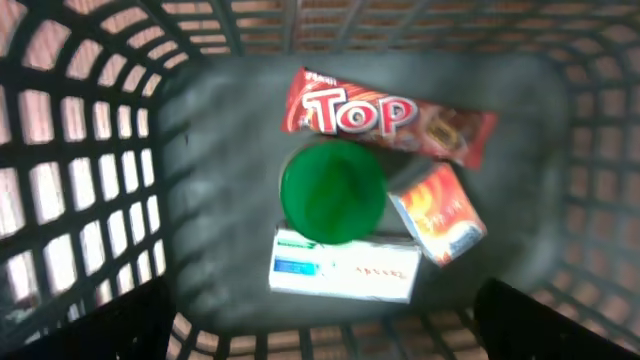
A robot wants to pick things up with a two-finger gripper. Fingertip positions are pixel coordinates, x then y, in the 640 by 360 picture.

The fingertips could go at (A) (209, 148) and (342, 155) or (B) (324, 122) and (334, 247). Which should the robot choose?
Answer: B

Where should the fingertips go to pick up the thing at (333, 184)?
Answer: [[278, 227], [379, 146]]

